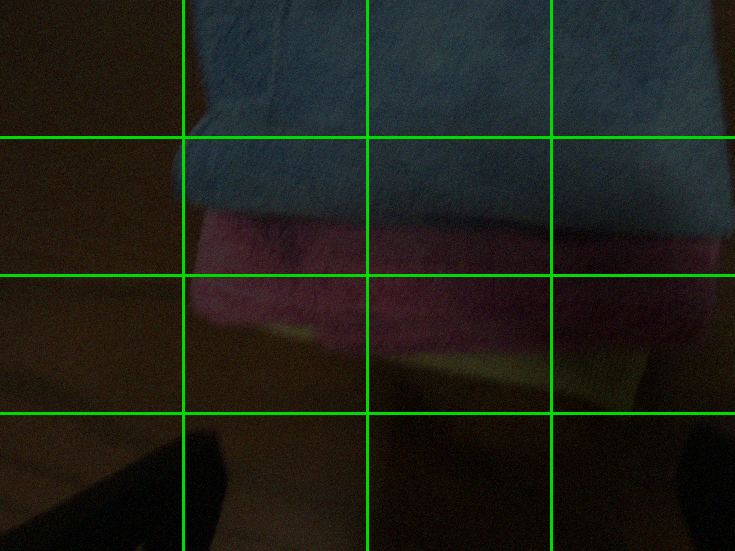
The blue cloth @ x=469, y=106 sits 0.14m from the camera.
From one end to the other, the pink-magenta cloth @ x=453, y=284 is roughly 0.15m.
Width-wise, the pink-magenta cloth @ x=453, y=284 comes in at 0.04m.
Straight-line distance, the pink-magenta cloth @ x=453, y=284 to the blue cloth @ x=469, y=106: 0.05m.
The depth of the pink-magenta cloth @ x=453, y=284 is 0.14m.
